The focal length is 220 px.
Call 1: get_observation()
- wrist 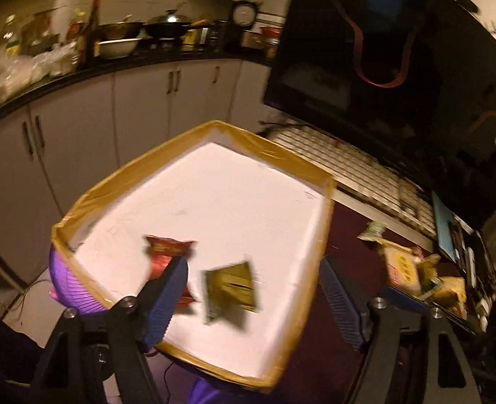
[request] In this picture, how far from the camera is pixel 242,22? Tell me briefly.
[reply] Roughly 133.7 cm from the viewpoint.
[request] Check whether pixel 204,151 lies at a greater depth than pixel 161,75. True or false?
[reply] false
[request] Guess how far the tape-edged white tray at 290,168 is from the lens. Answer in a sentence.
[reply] Its depth is about 35.6 cm.
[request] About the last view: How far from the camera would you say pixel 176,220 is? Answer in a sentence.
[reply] It's 23.9 cm away.
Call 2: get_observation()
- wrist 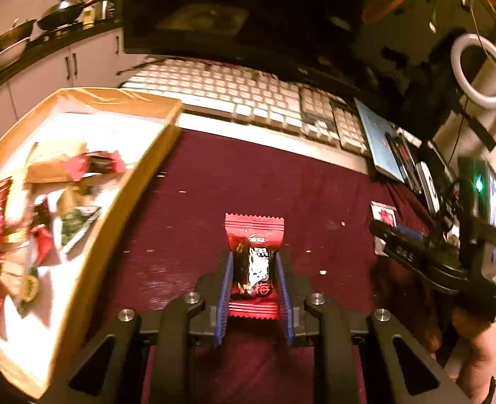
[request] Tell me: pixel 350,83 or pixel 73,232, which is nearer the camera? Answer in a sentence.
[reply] Pixel 73,232 sits closer.
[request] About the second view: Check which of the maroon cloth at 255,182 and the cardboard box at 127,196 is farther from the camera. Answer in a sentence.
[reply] The maroon cloth is deeper.
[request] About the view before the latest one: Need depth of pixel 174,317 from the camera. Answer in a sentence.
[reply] Pixel 174,317 sits about 16.2 cm away.
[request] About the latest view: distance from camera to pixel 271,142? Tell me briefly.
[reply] Approximately 28.5 cm.
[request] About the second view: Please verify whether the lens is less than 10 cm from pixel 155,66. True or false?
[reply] false
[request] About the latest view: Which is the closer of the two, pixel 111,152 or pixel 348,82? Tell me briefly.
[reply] Going with pixel 111,152.
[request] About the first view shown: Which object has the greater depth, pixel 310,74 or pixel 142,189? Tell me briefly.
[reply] Looks like pixel 310,74.
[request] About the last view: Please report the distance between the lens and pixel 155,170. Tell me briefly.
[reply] Depth: 19.9 cm.
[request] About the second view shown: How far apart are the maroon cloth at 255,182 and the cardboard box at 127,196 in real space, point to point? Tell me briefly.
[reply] approx 13.0 cm
